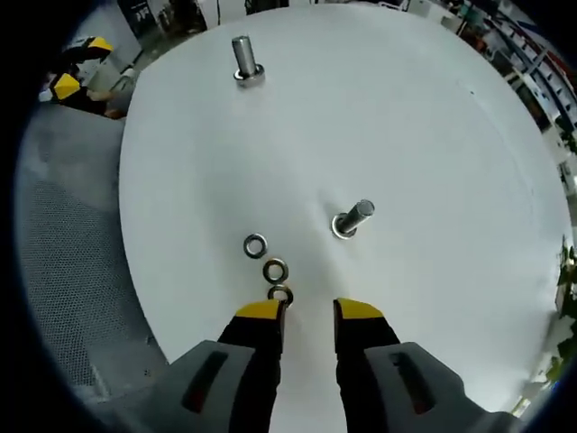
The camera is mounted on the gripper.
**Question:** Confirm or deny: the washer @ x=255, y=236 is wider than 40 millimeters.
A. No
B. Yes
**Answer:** A

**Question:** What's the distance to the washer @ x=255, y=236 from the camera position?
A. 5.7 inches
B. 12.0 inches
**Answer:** A

